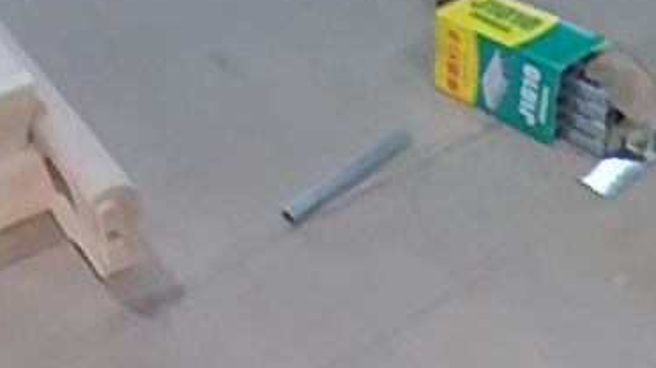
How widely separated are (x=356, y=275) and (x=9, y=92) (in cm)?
23.9

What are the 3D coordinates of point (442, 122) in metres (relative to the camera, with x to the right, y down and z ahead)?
(0.083, -0.044, 0.777)

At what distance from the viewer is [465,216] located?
0.700 m

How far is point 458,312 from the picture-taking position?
0.625 meters

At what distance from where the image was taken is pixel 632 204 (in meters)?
0.679

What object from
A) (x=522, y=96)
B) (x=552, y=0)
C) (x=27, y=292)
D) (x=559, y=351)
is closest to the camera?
(x=559, y=351)

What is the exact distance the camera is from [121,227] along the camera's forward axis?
2.118ft

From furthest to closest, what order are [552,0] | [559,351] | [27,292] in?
[552,0]
[27,292]
[559,351]

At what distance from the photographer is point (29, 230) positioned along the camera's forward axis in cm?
70.4

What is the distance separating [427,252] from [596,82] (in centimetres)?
16.4

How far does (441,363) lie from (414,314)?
3.8cm

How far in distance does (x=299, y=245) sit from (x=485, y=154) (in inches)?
5.78

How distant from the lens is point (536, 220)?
0.681m

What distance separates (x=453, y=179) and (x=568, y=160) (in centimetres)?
7.8

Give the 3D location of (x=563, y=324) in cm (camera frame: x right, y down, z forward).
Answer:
(13.2, 7.9, 60.7)

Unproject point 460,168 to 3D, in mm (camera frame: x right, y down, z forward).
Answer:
(90, -10, 738)

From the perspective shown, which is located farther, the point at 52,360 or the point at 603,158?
the point at 603,158

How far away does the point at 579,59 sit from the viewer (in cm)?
71.2

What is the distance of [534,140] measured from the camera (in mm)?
738

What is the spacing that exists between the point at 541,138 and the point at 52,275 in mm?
329

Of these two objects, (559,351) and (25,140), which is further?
(25,140)

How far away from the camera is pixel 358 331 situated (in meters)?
0.609
